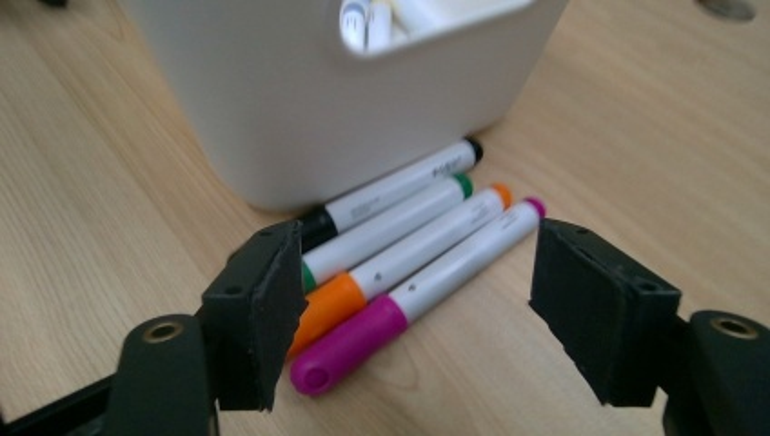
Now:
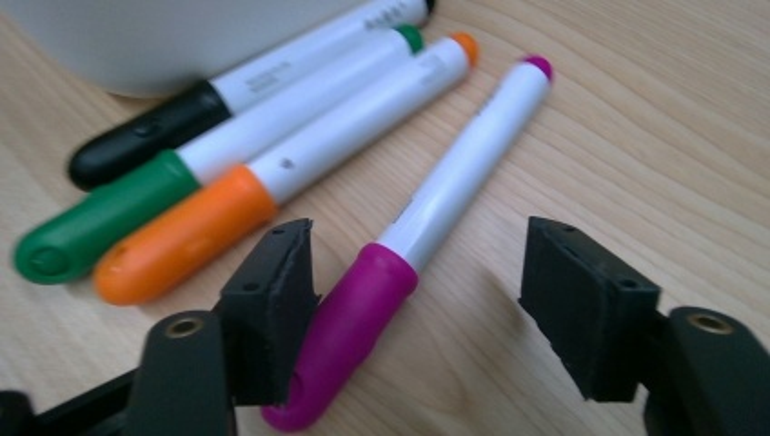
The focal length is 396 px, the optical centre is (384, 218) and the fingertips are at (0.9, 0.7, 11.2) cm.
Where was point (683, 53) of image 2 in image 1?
[661, 208]
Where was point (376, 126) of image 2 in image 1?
[436, 251]
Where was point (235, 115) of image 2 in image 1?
[341, 233]
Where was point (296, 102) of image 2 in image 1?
[383, 228]
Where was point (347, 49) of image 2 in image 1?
[420, 190]
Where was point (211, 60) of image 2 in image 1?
[327, 189]
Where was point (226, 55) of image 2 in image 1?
[337, 185]
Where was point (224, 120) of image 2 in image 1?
[334, 237]
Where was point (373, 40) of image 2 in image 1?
[437, 184]
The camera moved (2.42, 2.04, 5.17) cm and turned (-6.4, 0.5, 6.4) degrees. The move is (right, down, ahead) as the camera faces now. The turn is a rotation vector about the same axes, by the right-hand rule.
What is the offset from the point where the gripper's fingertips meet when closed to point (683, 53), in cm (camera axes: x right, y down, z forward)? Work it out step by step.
Same point in image 1: (661, 208)
Lens distortion: small
With the camera's turn undone = (661, 208) rotated by (6.4, -0.5, -6.4) degrees = (654, 133)
Parallax in y = 133 - 53 = 80 px
Pixels from centre = 133 - 218 = -85 px
Depth = (focal length · move down - pixels from centre · move ahead) / parallax = (396 · 2.04 - (-85) · 5.17) / 80 = (807.84 - (-439.45)) / 80 = 1247.29 / 80 = 15.6 cm
Right of the camera ≈ 11.9 cm
Down from the camera ≈ -6.6 cm
Offset = (right, down, depth) - fingertips = (11.9, -6.6, 15.6) - (0.9, 0.7, 11.2) = (11.0, -7.3, 4.4) cm
Between the fingers? no
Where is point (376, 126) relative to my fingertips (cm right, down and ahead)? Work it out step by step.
Same point in image 1: (436, 251)
Lens distortion: small
With the camera's turn undone = (436, 251) rotated by (6.4, -0.5, -6.4) degrees = (433, 201)
Parallax in y = 201 - 126 = 75 px
Pixels from centre = 201 - 218 = -17 px
Depth = (focal length · move down - pixels from centre · move ahead) / parallax = (396 · 2.04 - (-17) · 5.17) / 75 = (807.84 - (-87.89)) / 75 = 895.73 / 75 = 11.9 cm
Right of the camera = (x - centre x) · depth / focal length = (376 - 384) · 11.9 / 396 = -0.2 cm
Down from the camera = (y - centre y) · depth / focal length = (126 - 218) · 11.9 / 396 = -2.8 cm
Offset = (right, down, depth) - fingertips = (-0.2, -2.8, 11.9) - (0.9, 0.7, 11.2) = (-1.1, -3.5, 0.7) cm
Between the fingers? no
